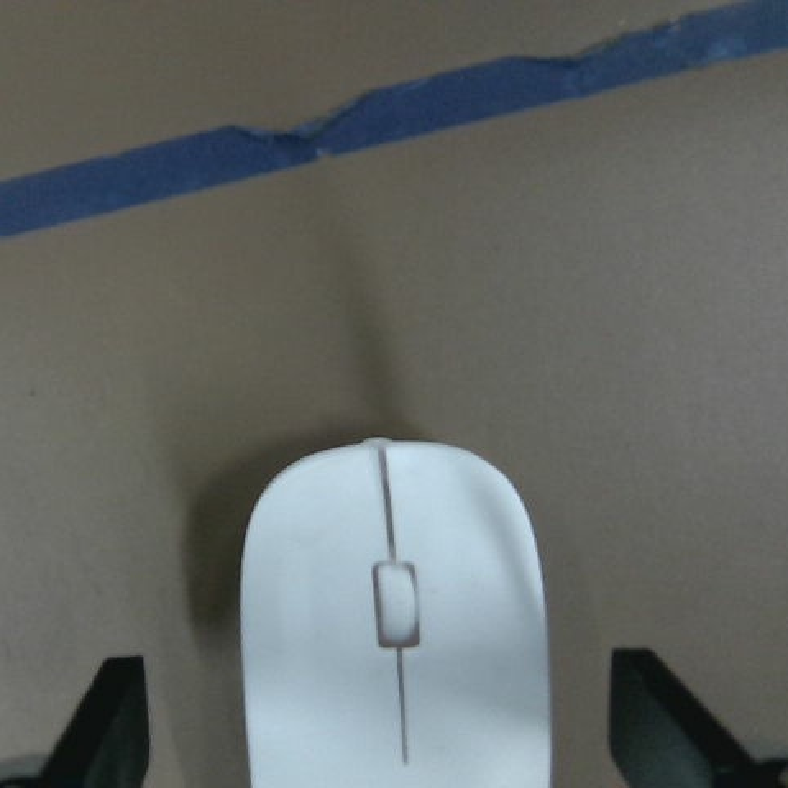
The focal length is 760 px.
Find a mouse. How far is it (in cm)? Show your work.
Pixel: (396, 614)
Endpoints: (242, 613), (544, 613)
Apparent span = 544 - 242 = 302 px
Actual span ≈ 5.6 cm
Depth = focal length * actual span / apparent span = 760 * 5.6 / 302 = 14.1 cm
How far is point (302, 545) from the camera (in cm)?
13.9
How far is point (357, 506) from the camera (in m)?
0.139
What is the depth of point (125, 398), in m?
0.150
